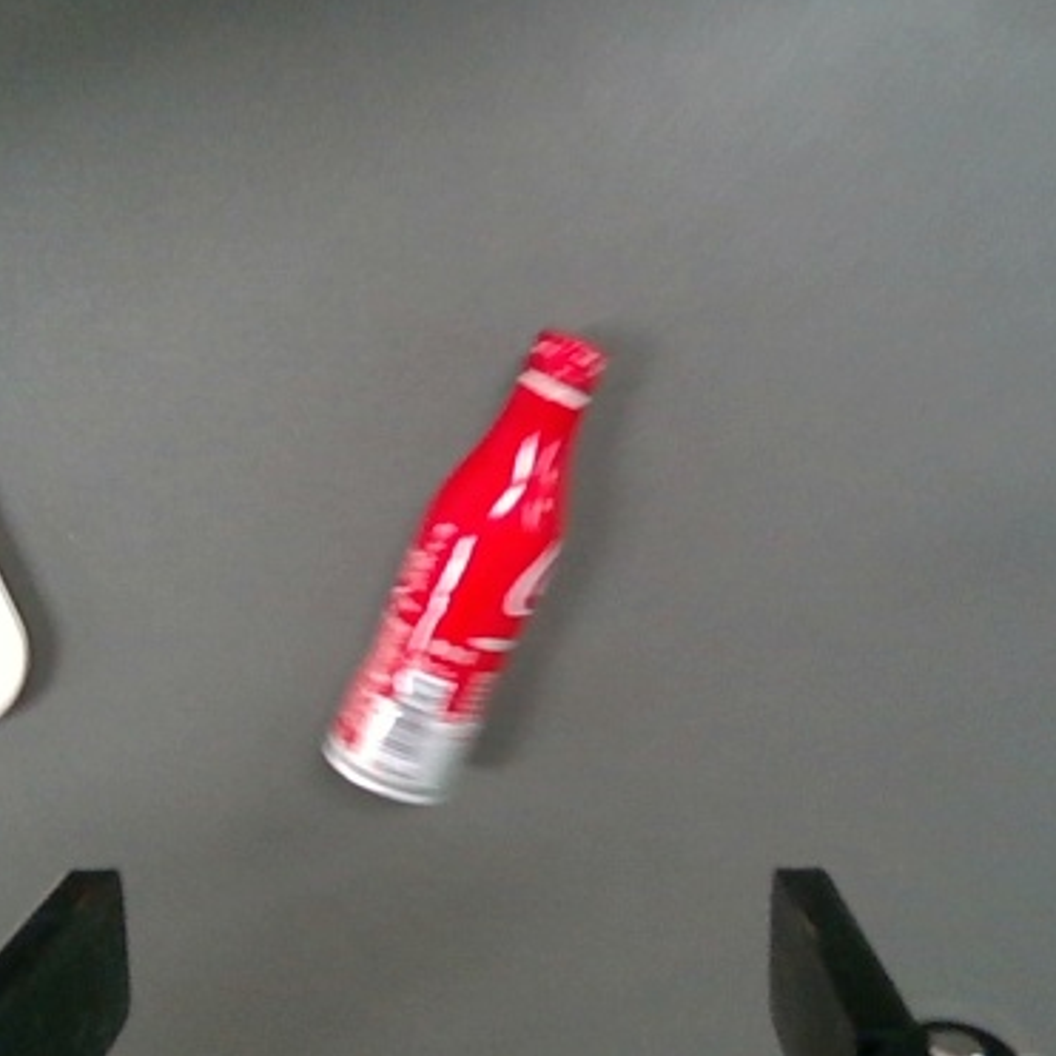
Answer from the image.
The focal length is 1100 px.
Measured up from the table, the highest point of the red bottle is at 5 centimetres.
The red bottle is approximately 5 centimetres in width.
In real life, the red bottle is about 19 centimetres long.
